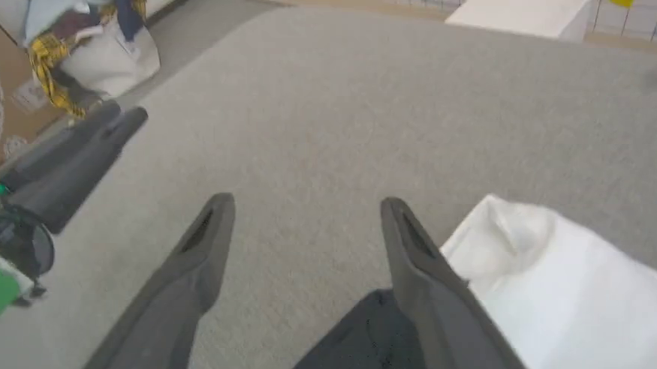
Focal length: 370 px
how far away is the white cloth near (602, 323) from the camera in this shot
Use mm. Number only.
178

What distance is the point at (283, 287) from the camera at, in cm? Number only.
23.5

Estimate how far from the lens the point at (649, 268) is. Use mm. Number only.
187

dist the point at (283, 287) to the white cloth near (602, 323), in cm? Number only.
16.3

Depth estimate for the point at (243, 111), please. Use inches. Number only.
14.6

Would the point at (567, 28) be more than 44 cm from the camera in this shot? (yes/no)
yes

